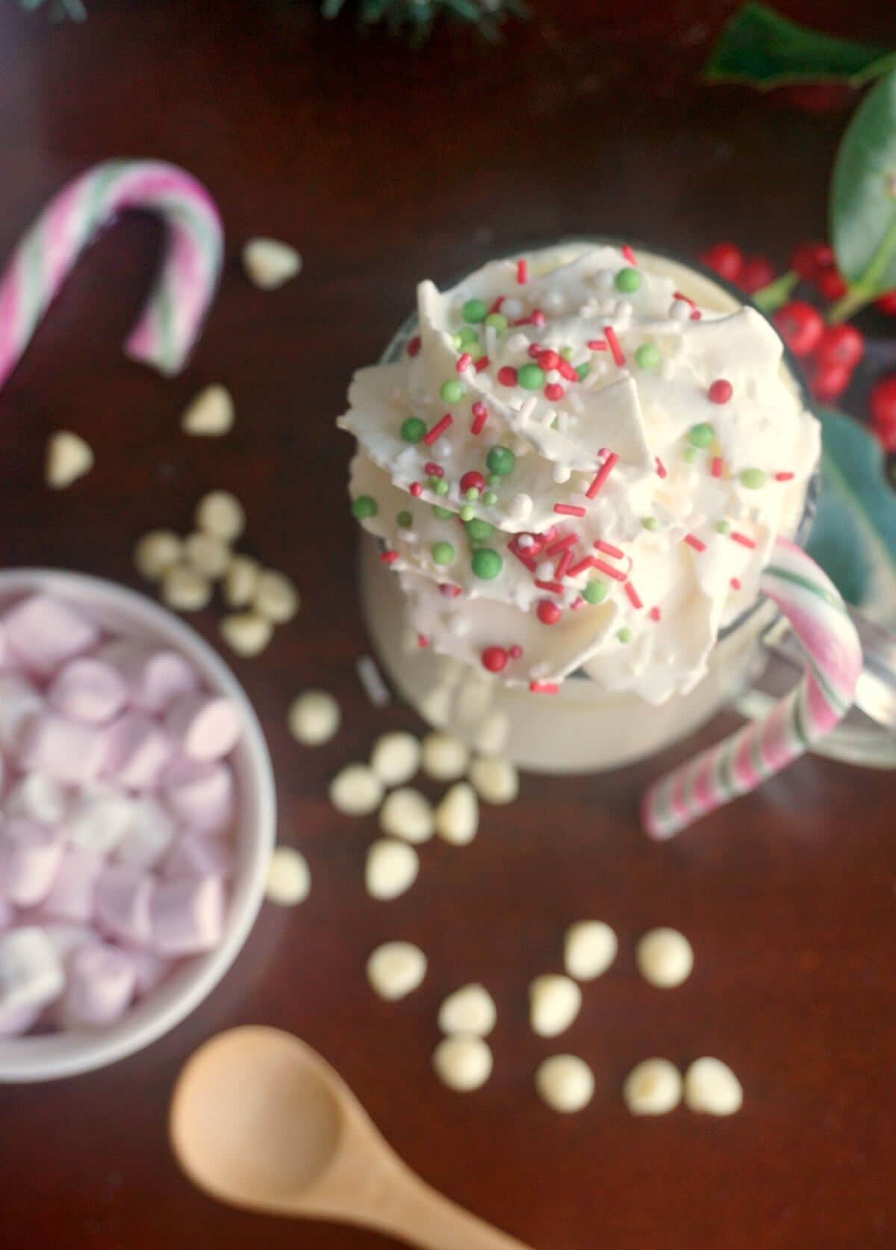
How far back from the lens is the white creamy drink at [575, 498]?
a) 31.4 cm
b) 59.0 cm
a
How far from the striped candy cane at [786, 714] is the glass mug at [582, 700]?
a) 8.7 cm
b) 5.7 cm
c) 3.8 cm
c
Depth of the pink marshmallow at [63, 747] from the viewer?
a) 136.8 cm
b) 37.7 cm
c) 71.8 cm
d) 19.8 cm
b
Camera distance of the glass mug at [582, 700]?
a) 20.4 cm
b) 34.9 cm
b
camera distance: the spot at pixel [718, 449] less than the spot at pixel [441, 143]?
a) Yes
b) No
a
